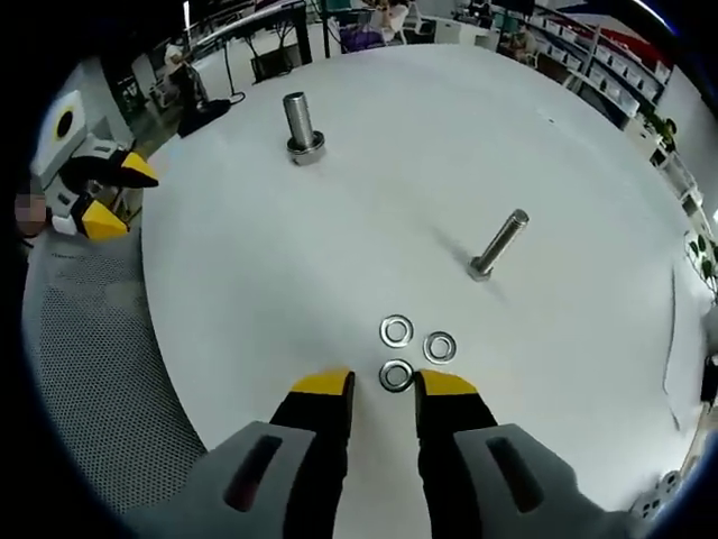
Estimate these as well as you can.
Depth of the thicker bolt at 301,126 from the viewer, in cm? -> 16.9 cm.
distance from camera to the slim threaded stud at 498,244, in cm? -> Roughly 11.6 cm from the viewpoint.
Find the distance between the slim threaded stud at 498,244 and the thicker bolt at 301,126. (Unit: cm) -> roughly 17.6 cm
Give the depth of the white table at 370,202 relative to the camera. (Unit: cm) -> 17.7 cm, roughly.
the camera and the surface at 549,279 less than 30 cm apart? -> yes
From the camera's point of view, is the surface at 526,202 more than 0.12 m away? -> yes
